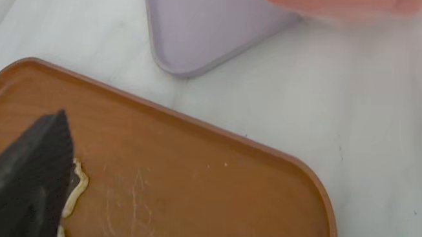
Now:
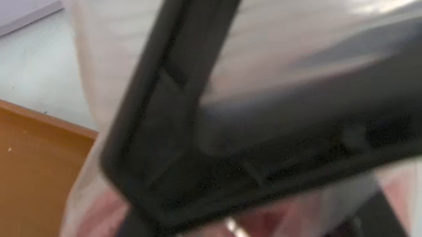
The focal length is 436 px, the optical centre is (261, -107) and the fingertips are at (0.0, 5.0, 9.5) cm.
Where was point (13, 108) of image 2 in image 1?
[222, 132]
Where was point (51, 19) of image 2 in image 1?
[238, 57]
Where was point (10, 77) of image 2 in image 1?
[215, 106]
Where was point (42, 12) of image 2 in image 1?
[232, 53]
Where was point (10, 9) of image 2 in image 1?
[207, 50]
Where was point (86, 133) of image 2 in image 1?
[281, 155]
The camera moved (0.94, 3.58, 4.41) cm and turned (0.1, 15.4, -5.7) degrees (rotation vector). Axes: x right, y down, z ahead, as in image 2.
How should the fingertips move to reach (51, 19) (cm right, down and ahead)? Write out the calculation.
In image 1: (238, 57)
Lens distortion: small
Corrected for the turn = (238, 57) rotated by (-0.1, -15.4, 5.7) degrees = (98, 58)
Disparity in x = 98 − 51 = 47 px
Pixels from centre = 98 − 261 = -163 px
Depth = (focal length × move right − pixels from centre × move ahead) / disparity = (436 × 0.94 − (-163) × 4.41) / 47 = (409.84 − (-718.83)) / 47 = 1128.67 / 47 = 24.0 cm
Right of the camera ≈ -11.6 cm
Down from the camera ≈ 6.5 cm
Offset = (right, down, depth) − fingertips = (-11.6, 6.5, 24.0) − (0.0, 5.0, 9.5) = (-11.6, 1.5, 14.5) cm
Between the fingers? no
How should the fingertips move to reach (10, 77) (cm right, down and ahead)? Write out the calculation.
In image 1: (215, 106)
Lens distortion: small
Corrected for the turn = (215, 106) rotated by (-0.1, -15.4, 5.7) degrees = (67, 111)
Disparity in x = 67 − 10 = 57 px
Pixels from centre = 67 − 261 = -194 px
Depth = (focal length × move right − pixels from centre × move ahead) / disparity = (436 × 0.94 − (-194) × 4.41) / 57 = (409.84 − (-855.54)) / 57 = 1265.38 / 57 = 22.2 cm
Right of the camera ≈ -12.8 cm
Down from the camera ≈ 8.8 cm
Offset = (right, down, depth) − fingertips = (-12.8, 8.8, 22.2) − (0.0, 5.0, 9.5) = (-12.8, 3.8, 12.7) cm
Between the fingers? no
